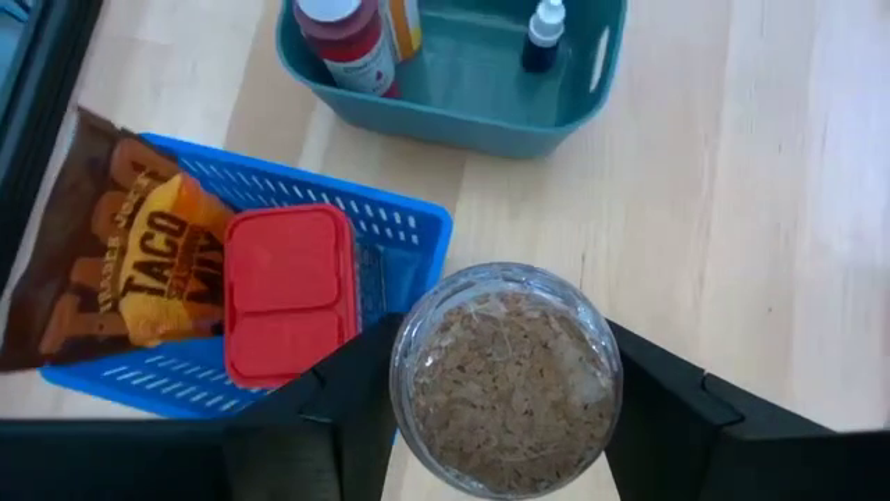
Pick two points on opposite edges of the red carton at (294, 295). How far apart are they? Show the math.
Real size ≈ 4.9 cm
Edge pixels: (224, 298), (356, 294)
Size in pixels = √((356 - 224)² + (298 - 294)²) = 132 px
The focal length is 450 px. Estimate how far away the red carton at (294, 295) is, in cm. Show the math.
Depth = focal length × real size / size in pixels = 450 × 4.9 / 132 = 16.7 cm
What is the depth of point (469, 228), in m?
0.251
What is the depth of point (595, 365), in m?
0.072
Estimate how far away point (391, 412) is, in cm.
8.5
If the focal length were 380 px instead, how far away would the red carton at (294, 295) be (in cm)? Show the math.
Depth = focal length × real size / size in pixels = 380 × 4.9 / 132 = 14.1 cm
